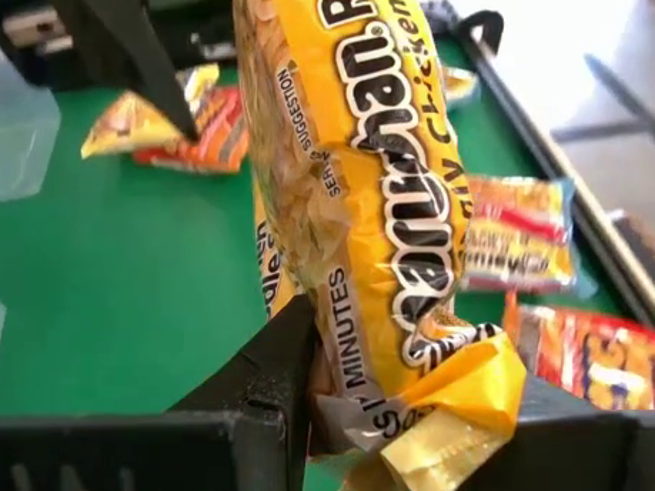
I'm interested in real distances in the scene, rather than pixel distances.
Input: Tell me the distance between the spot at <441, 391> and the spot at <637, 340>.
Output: ~31.0 centimeters.
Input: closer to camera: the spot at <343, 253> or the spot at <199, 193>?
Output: The spot at <343, 253>.
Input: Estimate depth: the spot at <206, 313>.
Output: ~38.4 centimeters.
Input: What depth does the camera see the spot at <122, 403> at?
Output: ~34.0 centimeters.
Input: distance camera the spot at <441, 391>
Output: ~6.5 centimeters.
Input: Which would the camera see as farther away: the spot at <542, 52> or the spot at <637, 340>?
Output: The spot at <542, 52>.
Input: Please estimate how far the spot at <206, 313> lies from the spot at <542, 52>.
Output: ~214.4 centimeters.
